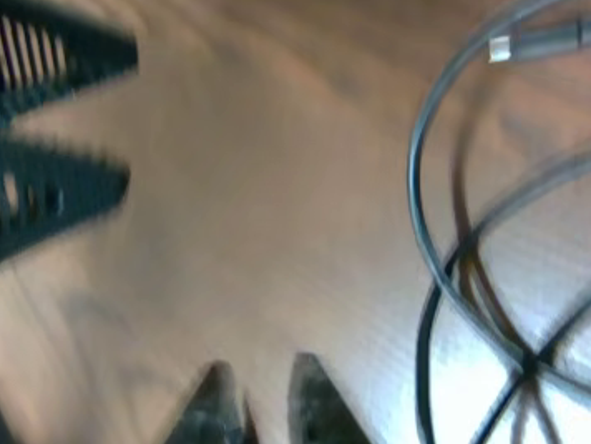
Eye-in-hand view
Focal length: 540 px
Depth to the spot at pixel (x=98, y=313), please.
I'd estimate 37.3 centimeters.
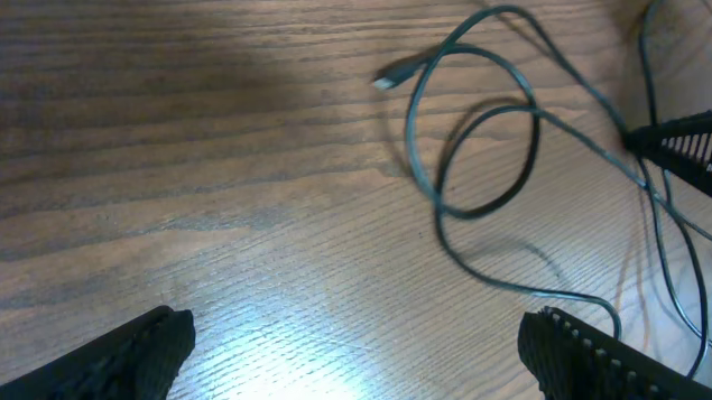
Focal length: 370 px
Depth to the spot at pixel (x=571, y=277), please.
I'd estimate 28.4 centimeters.
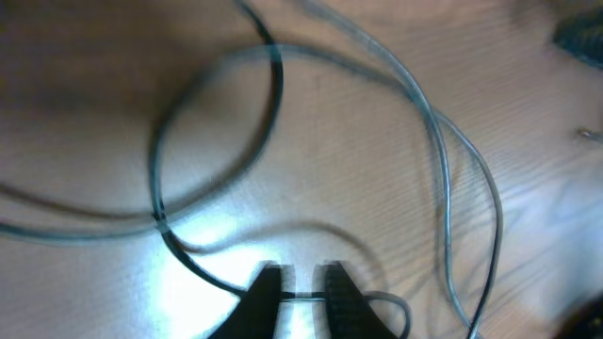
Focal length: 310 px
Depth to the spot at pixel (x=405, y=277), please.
I'd estimate 23.4 centimeters.
